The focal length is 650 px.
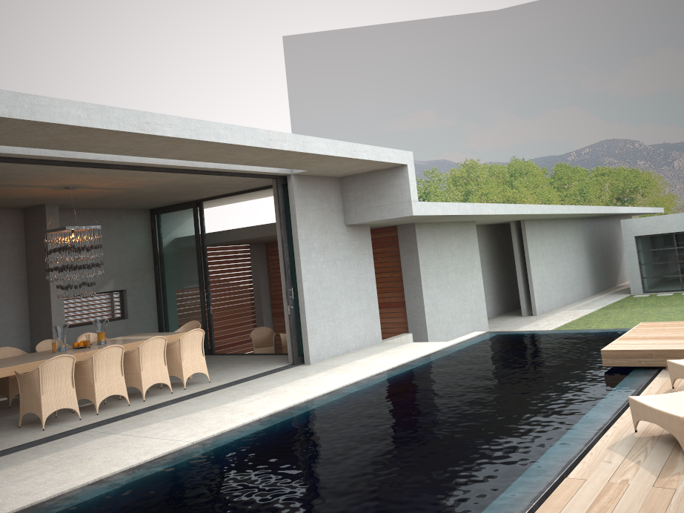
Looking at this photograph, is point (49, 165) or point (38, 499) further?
point (49, 165)

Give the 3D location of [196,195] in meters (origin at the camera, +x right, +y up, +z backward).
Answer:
(-2.90, 1.22, -13.02)

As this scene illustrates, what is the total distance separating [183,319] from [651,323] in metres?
9.14

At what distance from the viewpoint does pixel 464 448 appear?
5.81 m

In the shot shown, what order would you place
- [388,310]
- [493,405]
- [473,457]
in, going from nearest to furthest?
[473,457], [493,405], [388,310]

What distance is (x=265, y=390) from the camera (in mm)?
9446

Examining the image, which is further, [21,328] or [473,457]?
[21,328]

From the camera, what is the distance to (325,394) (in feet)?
28.7

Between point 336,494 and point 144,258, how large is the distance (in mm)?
10543

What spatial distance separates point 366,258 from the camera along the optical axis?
42.6 feet

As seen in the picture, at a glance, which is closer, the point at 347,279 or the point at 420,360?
the point at 420,360

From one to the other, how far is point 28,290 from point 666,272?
20967mm

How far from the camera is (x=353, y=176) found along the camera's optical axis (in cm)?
1230

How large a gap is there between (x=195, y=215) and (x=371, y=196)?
409cm

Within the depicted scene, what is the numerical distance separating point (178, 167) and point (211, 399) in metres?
3.29

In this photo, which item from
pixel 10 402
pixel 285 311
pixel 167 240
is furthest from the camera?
pixel 167 240

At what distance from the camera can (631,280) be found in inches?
959

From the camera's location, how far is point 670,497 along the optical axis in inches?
170

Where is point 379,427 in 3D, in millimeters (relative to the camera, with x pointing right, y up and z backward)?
(383, -1715, -6824)

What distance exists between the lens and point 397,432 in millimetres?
6548

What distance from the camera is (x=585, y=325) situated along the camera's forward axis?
17247 millimetres

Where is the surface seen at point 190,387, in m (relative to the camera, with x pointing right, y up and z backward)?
(-2.29, -1.97, -10.19)

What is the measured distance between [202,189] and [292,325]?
311 centimetres
